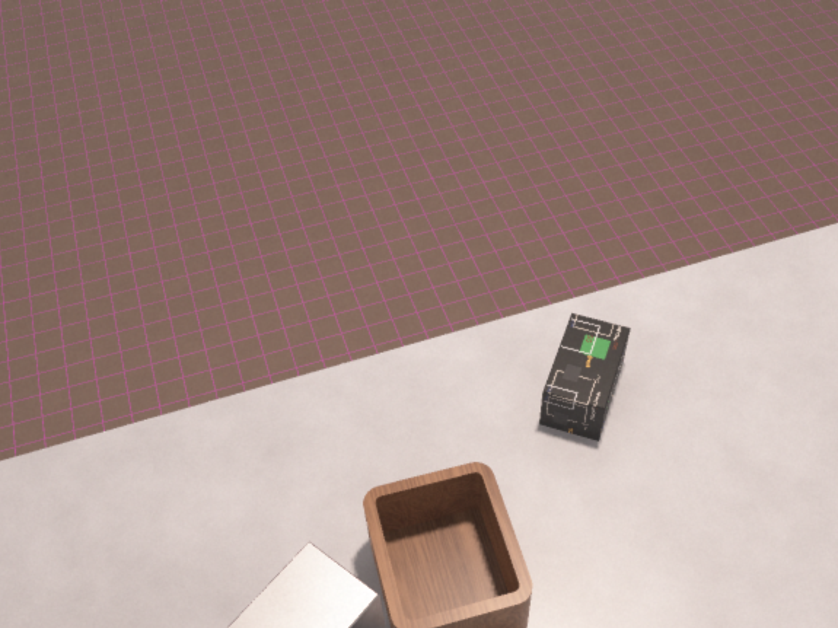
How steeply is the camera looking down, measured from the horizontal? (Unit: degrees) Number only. 50
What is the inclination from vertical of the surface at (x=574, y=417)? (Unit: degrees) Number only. 0
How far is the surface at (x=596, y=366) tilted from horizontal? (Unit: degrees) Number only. 0
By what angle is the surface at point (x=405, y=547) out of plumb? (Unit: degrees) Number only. 90
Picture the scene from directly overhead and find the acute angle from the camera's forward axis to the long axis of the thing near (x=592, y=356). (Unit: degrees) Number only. 24
